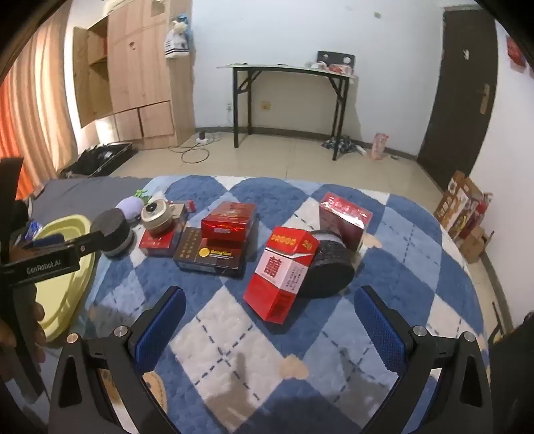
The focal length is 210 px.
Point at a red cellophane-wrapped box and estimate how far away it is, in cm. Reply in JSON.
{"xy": [340, 216], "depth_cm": 23.5}
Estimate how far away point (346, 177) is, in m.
1.466
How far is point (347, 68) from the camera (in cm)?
106.2
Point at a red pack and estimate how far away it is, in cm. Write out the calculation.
Position in the image: (288, 255)
Edge pixels: (260, 316), (299, 229)
Apparent size = sqrt((299 - 260)^2 + (316 - 229)^2) = 95 px
Actual size: about 10.3 cm
Distance from the camera = focal length * actual size / apparent size = 210 * 10.3 / 95 = 22.8 cm
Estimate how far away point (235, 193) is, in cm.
41.0
